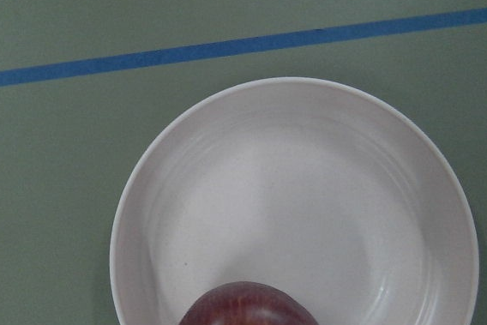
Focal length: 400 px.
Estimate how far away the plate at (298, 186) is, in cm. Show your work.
Physical size ≈ 20.1 cm
Edges: (113, 227), (477, 252)
Size in the image = √((477 - 113)² + (252 - 227)²) = 365 px
Distance = focal length · physical size / size in the image = 400 · 20.1 / 365 = 22.0 cm
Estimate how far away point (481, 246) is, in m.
0.244
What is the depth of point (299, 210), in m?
0.239
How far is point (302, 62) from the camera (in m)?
0.254
